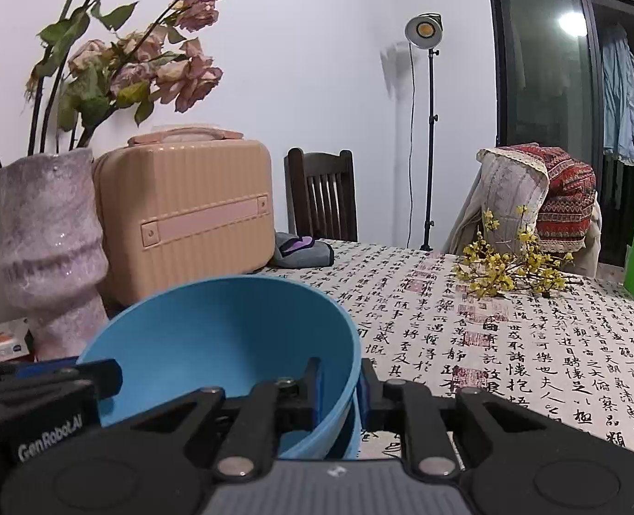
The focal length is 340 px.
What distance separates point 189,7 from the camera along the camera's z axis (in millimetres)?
411

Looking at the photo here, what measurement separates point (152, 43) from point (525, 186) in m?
1.112

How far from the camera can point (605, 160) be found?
1942 mm

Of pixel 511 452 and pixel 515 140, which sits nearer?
pixel 511 452

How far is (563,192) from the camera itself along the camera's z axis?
970 millimetres

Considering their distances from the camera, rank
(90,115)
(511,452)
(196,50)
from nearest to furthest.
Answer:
(511,452), (90,115), (196,50)

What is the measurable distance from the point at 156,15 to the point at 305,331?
0.716m

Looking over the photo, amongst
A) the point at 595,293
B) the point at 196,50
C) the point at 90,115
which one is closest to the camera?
the point at 90,115

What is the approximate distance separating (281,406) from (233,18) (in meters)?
0.935

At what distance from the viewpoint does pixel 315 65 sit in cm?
108.5

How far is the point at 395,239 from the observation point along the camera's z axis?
81.54 inches

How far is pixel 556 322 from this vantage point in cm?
42.0

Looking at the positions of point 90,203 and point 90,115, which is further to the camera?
point 90,203

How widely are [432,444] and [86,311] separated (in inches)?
15.63

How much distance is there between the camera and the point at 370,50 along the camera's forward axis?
1486 millimetres

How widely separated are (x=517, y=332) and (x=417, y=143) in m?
1.609

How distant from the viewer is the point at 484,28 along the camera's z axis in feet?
5.157

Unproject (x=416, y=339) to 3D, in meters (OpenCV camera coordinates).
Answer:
(0.123, 0.101, 0.406)

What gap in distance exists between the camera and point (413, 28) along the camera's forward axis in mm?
1459

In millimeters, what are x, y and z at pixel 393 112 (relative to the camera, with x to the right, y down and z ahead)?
(439, -873, 1883)

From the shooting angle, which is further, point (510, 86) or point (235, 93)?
point (510, 86)

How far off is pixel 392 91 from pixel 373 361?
72.98 inches

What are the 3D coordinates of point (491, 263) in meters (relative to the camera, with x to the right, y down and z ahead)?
(0.286, 0.007, 0.512)
